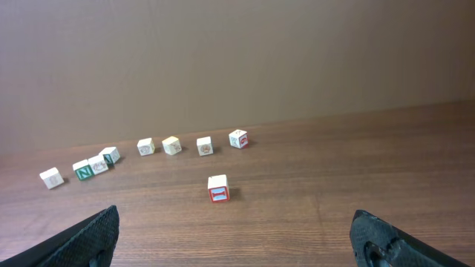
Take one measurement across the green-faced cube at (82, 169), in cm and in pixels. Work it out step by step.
Real size ~ 4.0 cm
Edges: (78, 161), (87, 178)
Size in pixels = sqrt((87 - 78)**2 + (178 - 161)**2) = 19 px
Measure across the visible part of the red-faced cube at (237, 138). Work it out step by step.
Real size ~ 3.9 cm
Edges: (229, 140), (247, 137)
Size in pixels = sqrt((247 - 229)**2 + (140 - 137)**2) = 18 px
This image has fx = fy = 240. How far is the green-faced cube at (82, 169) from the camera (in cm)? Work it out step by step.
Depth = focal length * real size / size in pixels = 240 * 4.0 / 19 = 50.5 cm
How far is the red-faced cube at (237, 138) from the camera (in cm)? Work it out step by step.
Depth = focal length * real size / size in pixels = 240 * 3.9 / 18 = 52.0 cm
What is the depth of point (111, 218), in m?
0.090
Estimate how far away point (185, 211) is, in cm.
37.6
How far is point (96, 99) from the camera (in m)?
0.626
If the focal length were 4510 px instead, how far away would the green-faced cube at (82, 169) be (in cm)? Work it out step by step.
Depth = focal length * real size / size in pixels = 4510 * 4.0 / 19 = 949.5 cm
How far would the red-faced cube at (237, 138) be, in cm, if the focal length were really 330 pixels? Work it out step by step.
Depth = focal length * real size / size in pixels = 330 * 3.9 / 18 = 71.5 cm
